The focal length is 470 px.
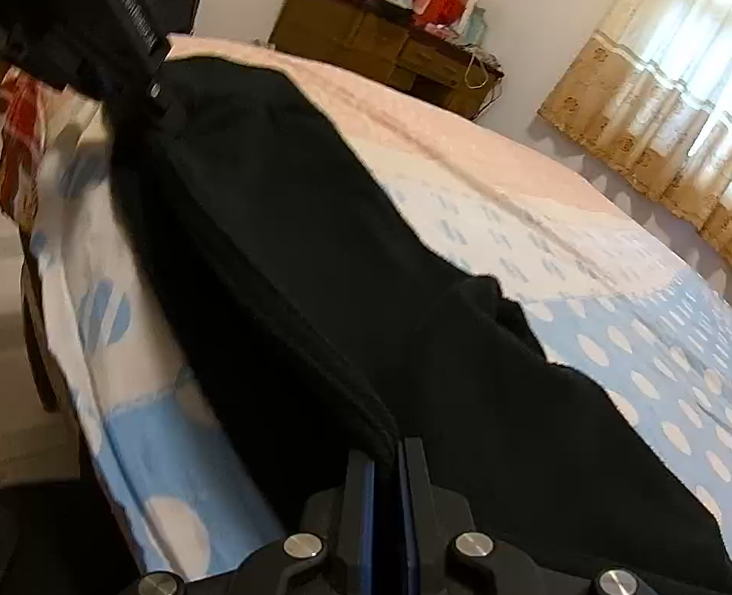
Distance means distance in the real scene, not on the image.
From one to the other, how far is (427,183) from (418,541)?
15.34 inches

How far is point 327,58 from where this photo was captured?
1.86m

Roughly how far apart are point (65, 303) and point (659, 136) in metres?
2.51

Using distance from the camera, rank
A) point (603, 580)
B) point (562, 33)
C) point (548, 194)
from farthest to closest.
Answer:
1. point (562, 33)
2. point (548, 194)
3. point (603, 580)

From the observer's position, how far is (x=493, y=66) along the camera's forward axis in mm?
2384

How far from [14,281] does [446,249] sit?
1.01 m

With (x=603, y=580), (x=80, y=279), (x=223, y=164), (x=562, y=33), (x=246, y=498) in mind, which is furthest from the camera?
(x=562, y=33)

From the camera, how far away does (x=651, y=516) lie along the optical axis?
15.3 cm

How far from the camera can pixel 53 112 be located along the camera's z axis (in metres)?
0.23

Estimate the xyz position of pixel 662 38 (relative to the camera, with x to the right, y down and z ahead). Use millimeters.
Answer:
(1521, -1390, 1817)

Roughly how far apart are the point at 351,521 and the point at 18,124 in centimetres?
45.6

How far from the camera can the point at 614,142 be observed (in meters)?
2.09

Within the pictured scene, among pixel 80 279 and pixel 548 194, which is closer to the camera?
pixel 80 279

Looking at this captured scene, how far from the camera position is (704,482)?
0.23 m

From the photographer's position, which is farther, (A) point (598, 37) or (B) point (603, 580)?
(A) point (598, 37)

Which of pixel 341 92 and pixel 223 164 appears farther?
pixel 341 92

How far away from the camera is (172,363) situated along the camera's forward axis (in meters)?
0.16

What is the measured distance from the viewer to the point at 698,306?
0.75 meters

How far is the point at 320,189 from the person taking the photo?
260mm

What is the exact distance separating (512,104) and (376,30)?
1.07 meters

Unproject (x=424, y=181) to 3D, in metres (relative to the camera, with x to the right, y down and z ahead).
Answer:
(0.053, -0.108, 0.427)

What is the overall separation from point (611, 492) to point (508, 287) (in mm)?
178

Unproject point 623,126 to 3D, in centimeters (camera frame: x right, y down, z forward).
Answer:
(131.0, -90.5, 204.5)
